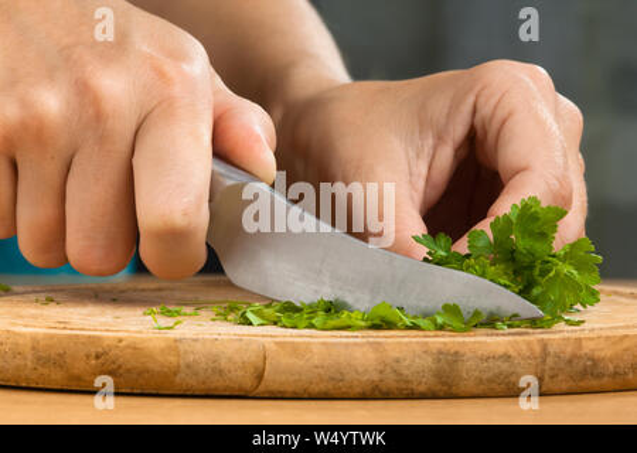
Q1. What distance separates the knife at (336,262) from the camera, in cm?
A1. 50.3 centimeters.

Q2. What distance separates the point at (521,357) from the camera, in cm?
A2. 44.0 centimeters.

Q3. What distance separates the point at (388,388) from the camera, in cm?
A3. 43.3 centimeters.

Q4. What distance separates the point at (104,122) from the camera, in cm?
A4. 50.0 centimeters.

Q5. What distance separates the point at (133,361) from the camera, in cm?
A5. 43.4 centimeters.

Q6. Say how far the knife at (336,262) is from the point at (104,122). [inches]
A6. 4.3 inches.

